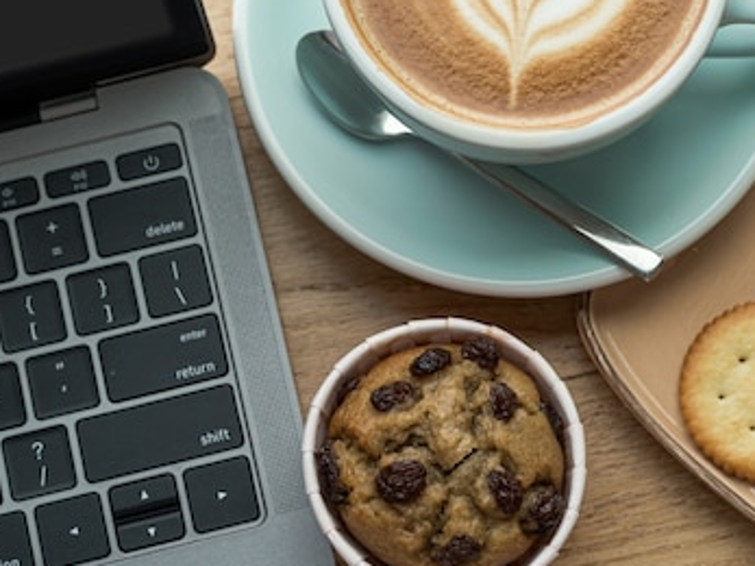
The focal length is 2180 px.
The saucer at column 442, row 190 lies at a distance from the silver teaspoon at column 384, row 127 of about 2.2 cm.
Straight-line distance, pixel column 514, row 99 to the chocolate chip muffin at column 444, row 462: 8.9 cm.
The silver teaspoon at column 384, row 127 is at a depth of 55.3 cm.
